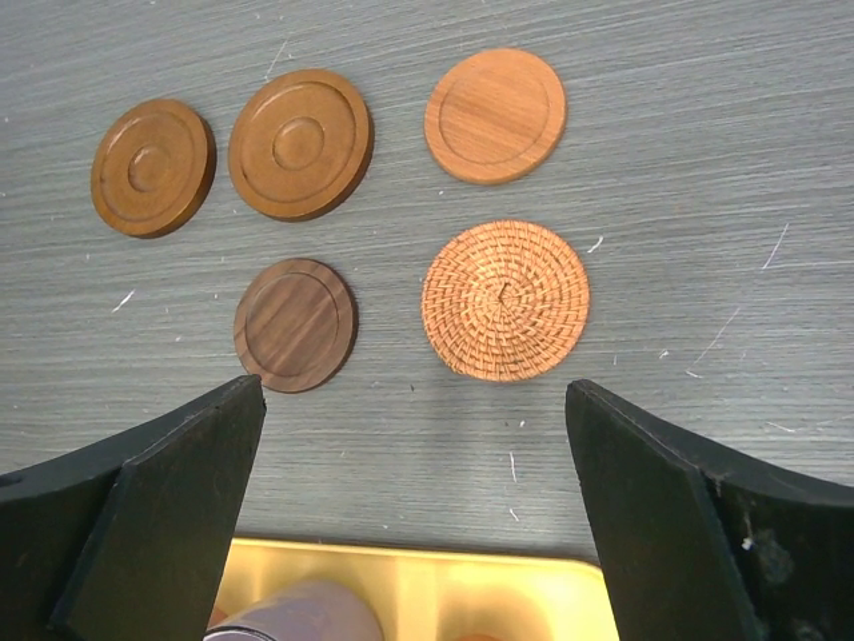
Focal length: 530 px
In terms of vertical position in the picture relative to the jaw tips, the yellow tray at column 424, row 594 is further down.
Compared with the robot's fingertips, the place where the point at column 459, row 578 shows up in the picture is lower.
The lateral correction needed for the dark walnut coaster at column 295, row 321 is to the left.
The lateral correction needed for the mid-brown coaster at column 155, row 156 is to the left.
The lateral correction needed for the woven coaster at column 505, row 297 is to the right.
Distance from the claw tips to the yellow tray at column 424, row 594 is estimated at 201mm.
